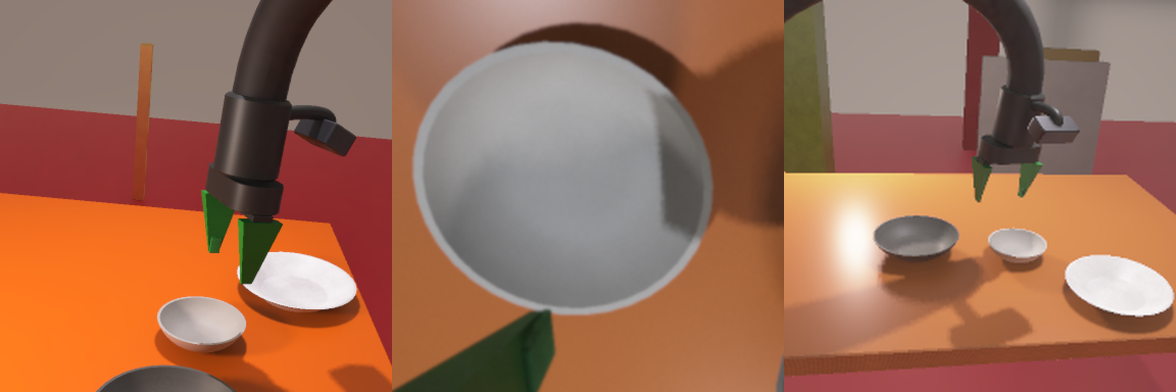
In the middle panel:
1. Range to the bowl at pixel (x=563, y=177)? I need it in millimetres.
Looks like 251 mm.
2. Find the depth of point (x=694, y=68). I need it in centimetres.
Roughly 23.3 cm.
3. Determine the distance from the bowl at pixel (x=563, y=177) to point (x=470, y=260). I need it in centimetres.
That's roughly 4.4 cm.
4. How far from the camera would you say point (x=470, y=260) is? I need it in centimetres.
Depth: 24.6 cm.
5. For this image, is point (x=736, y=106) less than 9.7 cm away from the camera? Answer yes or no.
No
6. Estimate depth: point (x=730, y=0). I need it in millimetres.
222 mm.
